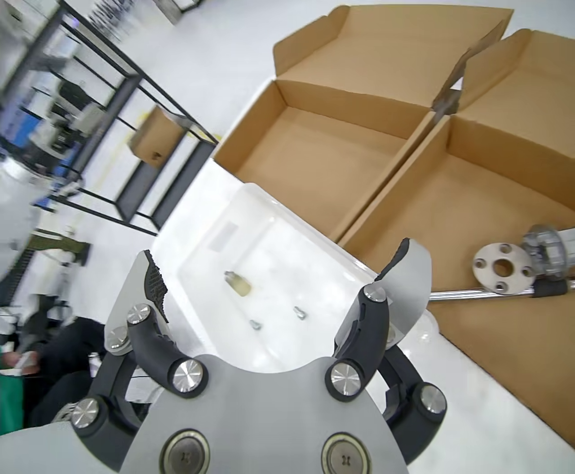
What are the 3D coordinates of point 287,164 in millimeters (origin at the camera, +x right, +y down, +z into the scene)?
(29, -147, 438)

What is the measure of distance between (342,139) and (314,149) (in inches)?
2.24

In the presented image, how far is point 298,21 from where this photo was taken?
5.488 feet

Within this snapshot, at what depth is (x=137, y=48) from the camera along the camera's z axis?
3600 millimetres

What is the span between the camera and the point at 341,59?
397mm

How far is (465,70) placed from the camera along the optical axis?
0.723 ft

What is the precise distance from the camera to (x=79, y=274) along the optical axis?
2330 millimetres

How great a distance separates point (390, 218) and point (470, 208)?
9.9cm

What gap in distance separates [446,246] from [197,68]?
9.990 feet

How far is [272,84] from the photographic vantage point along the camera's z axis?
43.7 centimetres

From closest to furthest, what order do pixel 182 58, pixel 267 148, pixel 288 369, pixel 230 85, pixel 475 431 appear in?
pixel 475 431
pixel 288 369
pixel 267 148
pixel 230 85
pixel 182 58

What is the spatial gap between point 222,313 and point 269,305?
0.099 meters

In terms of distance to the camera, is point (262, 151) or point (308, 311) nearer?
point (308, 311)

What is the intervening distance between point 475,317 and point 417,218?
0.135 m

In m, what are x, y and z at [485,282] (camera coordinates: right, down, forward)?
(0.233, 0.049, 0.217)

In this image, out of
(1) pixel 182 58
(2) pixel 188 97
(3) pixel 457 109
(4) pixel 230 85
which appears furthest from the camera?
(1) pixel 182 58

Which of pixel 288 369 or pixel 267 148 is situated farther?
pixel 267 148

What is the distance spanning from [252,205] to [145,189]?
1.166m

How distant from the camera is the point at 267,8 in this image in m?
2.038

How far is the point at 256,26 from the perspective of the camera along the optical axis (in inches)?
79.26

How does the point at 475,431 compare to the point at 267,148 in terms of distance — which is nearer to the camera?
the point at 475,431

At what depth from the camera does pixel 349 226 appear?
274mm

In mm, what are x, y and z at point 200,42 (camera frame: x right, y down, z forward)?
(-902, -2473, 2600)
